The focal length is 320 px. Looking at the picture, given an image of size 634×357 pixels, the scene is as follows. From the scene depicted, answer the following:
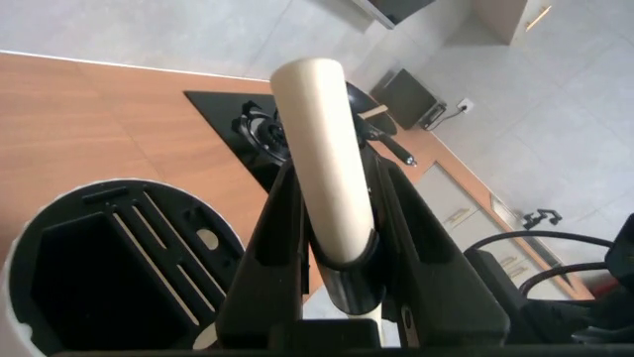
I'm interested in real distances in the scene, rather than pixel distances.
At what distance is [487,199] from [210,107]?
155.7 centimetres

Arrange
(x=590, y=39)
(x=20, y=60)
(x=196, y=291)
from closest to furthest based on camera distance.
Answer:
(x=196, y=291)
(x=20, y=60)
(x=590, y=39)

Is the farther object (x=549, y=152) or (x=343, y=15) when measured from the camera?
(x=549, y=152)

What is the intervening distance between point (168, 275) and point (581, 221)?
2.189 meters

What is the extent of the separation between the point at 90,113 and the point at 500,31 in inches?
70.63

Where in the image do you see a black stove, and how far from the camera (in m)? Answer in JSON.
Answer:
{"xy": [248, 118], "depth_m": 0.784}

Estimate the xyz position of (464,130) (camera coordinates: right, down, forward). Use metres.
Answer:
(0.870, -0.299, 1.882)

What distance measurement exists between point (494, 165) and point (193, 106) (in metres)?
1.731

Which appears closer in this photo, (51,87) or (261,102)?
(51,87)

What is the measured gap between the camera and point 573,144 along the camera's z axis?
167.7 cm

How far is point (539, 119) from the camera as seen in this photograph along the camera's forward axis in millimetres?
1715

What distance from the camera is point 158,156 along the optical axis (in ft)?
1.818

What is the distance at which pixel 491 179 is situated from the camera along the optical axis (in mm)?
1875

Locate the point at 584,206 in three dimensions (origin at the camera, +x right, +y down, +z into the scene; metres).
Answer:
(1.462, 0.140, 1.720)

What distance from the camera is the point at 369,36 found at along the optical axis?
128.8cm

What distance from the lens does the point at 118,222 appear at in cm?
19.8

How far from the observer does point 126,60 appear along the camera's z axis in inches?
26.53

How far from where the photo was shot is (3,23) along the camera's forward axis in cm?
49.1
